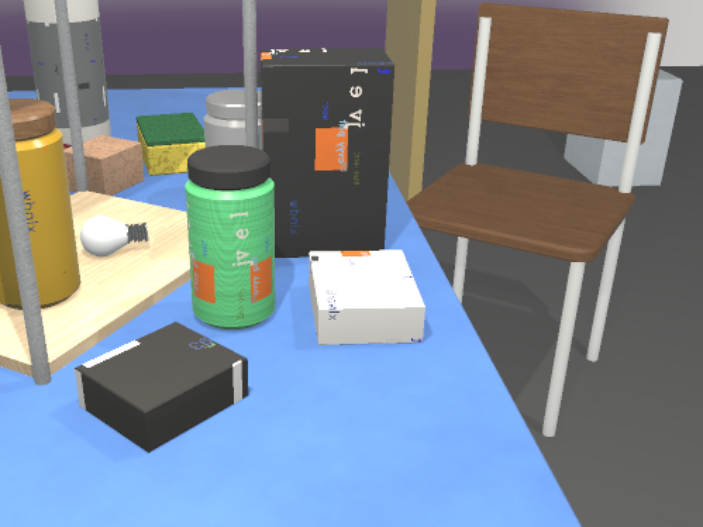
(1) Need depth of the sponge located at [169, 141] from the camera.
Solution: 87.7 cm
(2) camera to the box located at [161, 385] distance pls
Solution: 47.8 cm
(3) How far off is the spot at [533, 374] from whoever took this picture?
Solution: 215.0 cm
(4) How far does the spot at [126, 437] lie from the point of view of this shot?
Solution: 47.7 cm
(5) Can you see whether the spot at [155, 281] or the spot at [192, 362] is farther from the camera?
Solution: the spot at [155, 281]
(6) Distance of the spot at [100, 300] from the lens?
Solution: 60.9 cm
